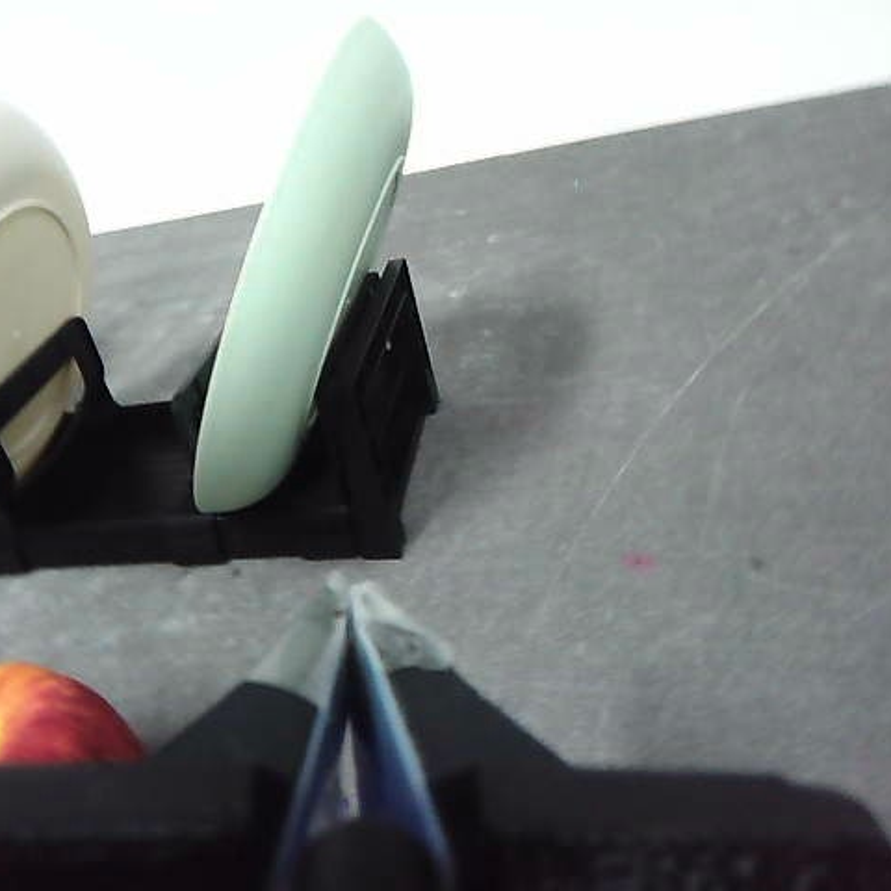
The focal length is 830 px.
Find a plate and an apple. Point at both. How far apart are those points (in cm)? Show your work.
Plate: at (312, 245), depth ~ 24.8 cm
Apple: at (12, 713), depth ~ 22.3 cm
Difference across the image ~ 15.2 cm
Depth difference = 24.8 - 22.3 = 2.5 cm
Total distance = sqrt(difference across the image**2 + depth difference**2) = sqrt(15.2**2 + 2.5**2) = 15.4 cm
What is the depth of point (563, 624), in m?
0.282
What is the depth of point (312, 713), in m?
0.089
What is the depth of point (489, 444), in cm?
37.9
